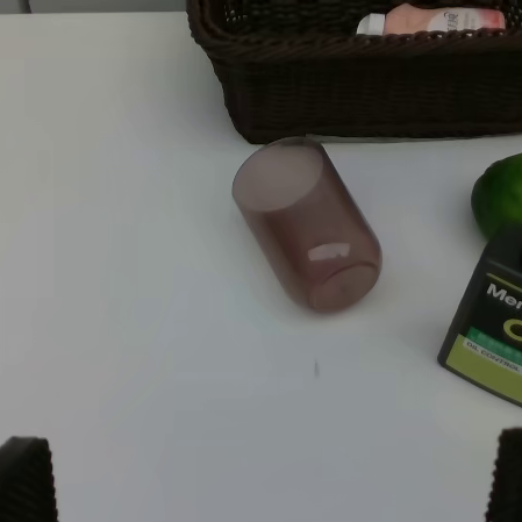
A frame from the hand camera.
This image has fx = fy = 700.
<question>Hey, how wide's the cup in mm?</question>
<answer>61 mm</answer>
<question>Along its longest axis, how long is the cup in mm?</question>
<answer>113 mm</answer>
